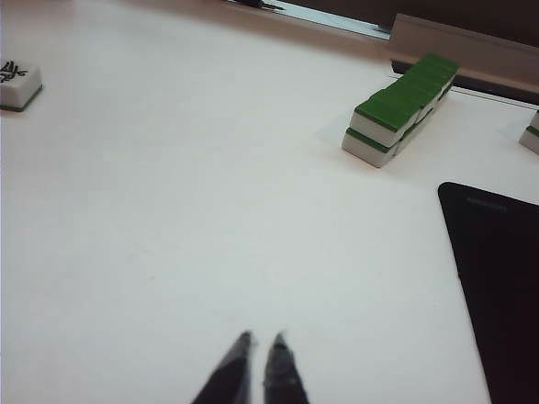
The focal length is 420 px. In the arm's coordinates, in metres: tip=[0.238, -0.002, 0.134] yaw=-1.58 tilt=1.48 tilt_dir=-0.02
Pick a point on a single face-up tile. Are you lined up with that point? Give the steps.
Single face-up tile: at (18, 84)
Going straight down, the gripper lands: below the image
Error right in the image: about -0.200 m
Error up in the image: about 0.247 m
Image right, in the arm's axes = (cos(yaw), sin(yaw)) = (cos(-1.58), sin(-1.58)) = (-0.009, -1.000)
Image up, in the arm's axes = (-sin(yaw), cos(yaw)) = (1.000, -0.009)
Move = error right * image right + error up * image up = -0.200 * (-0.009, -1.000) + 0.247 * (1.000, -0.009) = (0.249, 0.198) m
Target = tip + move = (0.238, -0.002) + (0.249, 0.198) = (0.487, 0.196) m
Distance to move = sqrt(0.249^2 + 0.198^2) = 0.318 m
Lined up (within 0.02 m)? 0.318 >= 0.02, so no
